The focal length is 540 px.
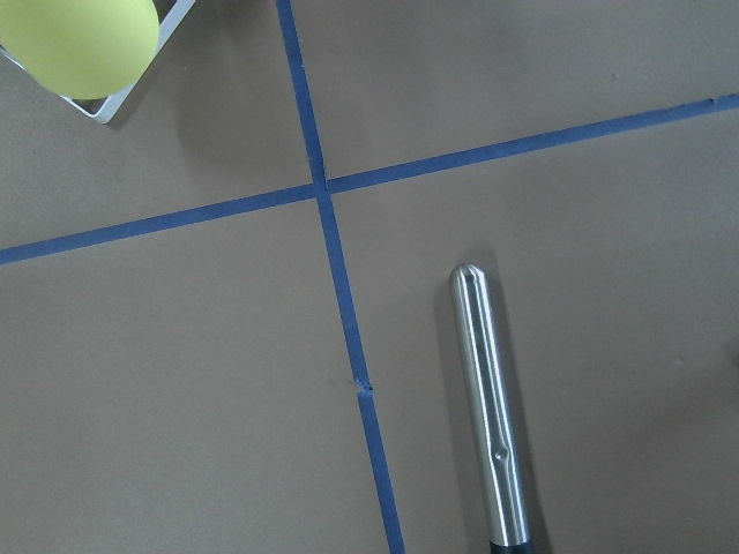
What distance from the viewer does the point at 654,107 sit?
0.356 metres

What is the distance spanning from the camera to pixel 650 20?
357mm

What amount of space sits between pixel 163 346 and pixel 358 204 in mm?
162

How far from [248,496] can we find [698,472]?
294mm

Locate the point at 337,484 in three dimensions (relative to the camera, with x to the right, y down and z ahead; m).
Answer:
(-0.021, 0.135, 0.354)

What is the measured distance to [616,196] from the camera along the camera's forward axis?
35.5 cm

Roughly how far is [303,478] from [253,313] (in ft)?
0.374

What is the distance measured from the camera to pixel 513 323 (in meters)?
0.354

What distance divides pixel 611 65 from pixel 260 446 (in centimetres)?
34.5

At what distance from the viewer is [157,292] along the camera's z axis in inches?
14.22

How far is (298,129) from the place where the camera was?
362 millimetres

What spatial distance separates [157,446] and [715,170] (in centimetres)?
41.3

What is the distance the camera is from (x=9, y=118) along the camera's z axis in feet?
1.205

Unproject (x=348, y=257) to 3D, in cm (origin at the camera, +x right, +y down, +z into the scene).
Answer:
(-1.5, -1.5, 35.8)

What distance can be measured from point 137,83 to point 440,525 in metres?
0.359

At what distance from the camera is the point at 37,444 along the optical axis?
1.183ft

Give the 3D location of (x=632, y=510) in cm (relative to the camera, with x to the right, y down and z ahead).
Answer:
(17.1, 15.0, 34.9)

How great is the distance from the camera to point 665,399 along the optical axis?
1.148 feet
